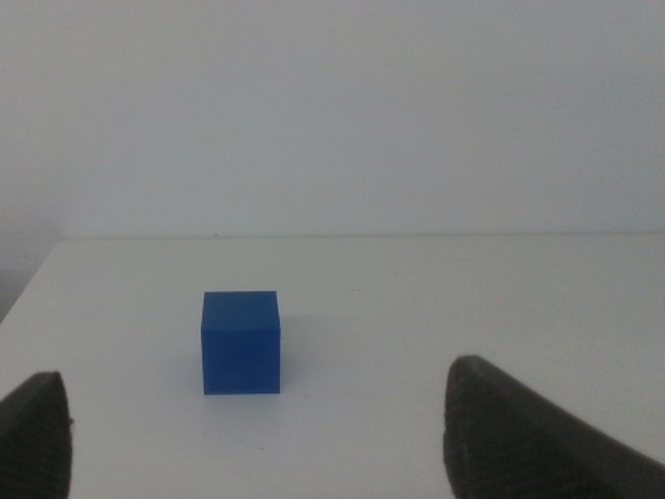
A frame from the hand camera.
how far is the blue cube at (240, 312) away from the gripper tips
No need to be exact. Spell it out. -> Thirty centimetres.
